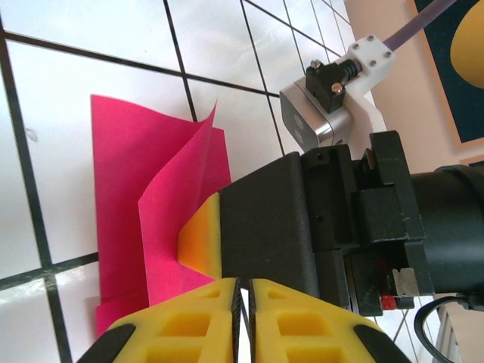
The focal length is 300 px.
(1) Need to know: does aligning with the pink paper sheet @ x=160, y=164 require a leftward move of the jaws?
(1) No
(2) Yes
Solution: (2)
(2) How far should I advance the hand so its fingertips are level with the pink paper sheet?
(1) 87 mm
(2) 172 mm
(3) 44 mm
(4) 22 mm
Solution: (1)
